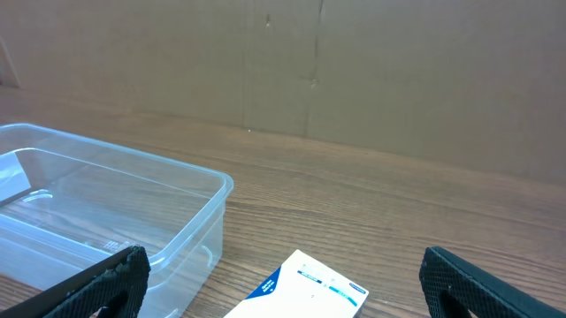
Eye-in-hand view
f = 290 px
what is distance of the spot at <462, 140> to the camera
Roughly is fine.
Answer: 56cm
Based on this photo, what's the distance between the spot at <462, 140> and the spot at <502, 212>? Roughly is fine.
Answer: 17cm
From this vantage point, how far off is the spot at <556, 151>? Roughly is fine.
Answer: 52cm
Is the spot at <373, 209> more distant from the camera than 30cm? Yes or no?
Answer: yes
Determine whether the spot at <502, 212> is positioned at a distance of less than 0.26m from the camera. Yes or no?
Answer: no
